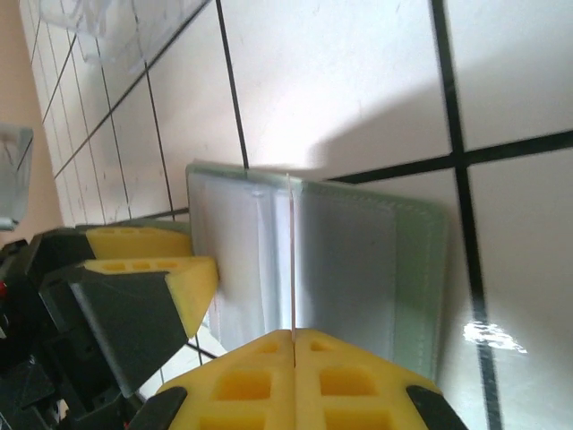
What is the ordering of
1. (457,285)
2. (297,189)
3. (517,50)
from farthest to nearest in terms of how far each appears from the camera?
(297,189) → (457,285) → (517,50)

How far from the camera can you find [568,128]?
0.076 metres

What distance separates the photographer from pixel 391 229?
0.112m

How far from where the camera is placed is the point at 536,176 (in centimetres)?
8.2

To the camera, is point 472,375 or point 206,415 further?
point 472,375

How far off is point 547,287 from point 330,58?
93 mm

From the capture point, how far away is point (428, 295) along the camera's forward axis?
0.351 feet

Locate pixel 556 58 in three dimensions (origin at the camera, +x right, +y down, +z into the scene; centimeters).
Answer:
(5.8, -3.4, 7.5)

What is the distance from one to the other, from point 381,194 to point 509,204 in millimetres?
37

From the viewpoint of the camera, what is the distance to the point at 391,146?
0.109m

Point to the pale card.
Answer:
(293, 269)

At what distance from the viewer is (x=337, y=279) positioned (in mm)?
131

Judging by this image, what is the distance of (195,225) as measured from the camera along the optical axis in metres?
0.207

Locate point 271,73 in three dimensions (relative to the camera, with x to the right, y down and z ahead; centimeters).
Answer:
(-0.6, -6.0, 14.5)

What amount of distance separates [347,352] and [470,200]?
2.06 inches

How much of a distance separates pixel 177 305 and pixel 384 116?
0.117m

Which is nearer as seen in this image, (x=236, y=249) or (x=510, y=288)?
(x=510, y=288)

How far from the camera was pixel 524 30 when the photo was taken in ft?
0.258
